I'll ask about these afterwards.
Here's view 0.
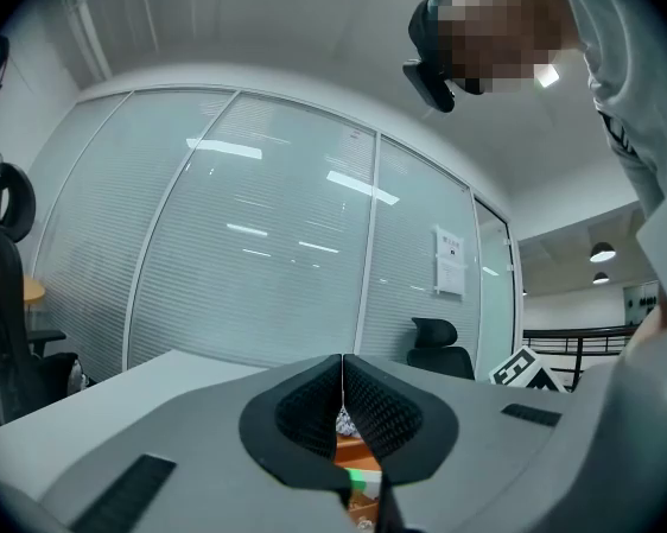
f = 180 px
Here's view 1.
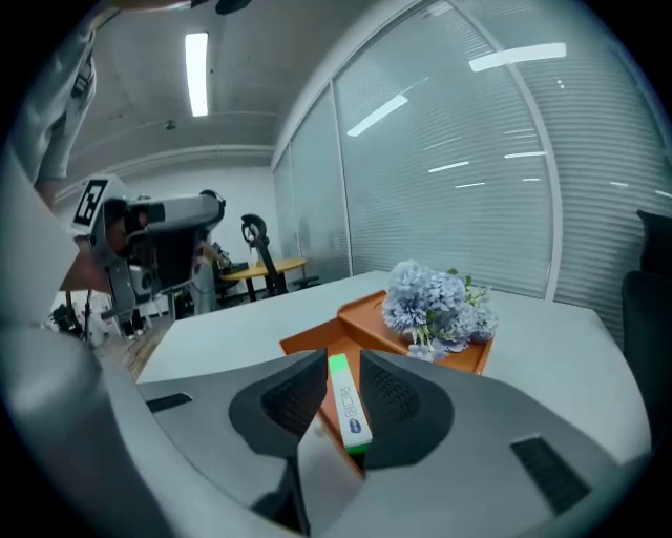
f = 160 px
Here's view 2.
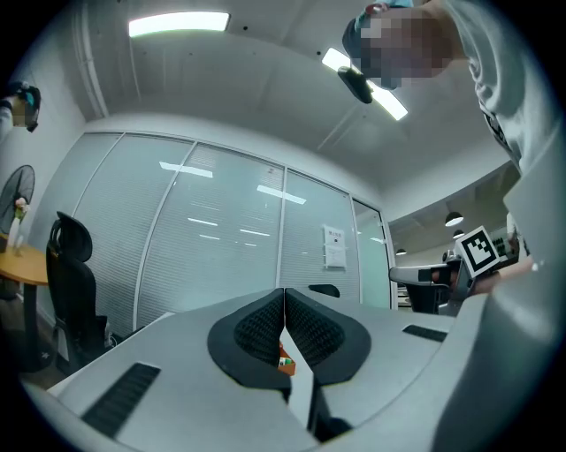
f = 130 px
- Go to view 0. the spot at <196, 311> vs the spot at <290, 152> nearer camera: spot at <196, 311>
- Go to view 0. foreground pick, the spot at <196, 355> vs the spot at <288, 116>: spot at <196, 355>
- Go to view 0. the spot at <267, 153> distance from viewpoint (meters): 0.951
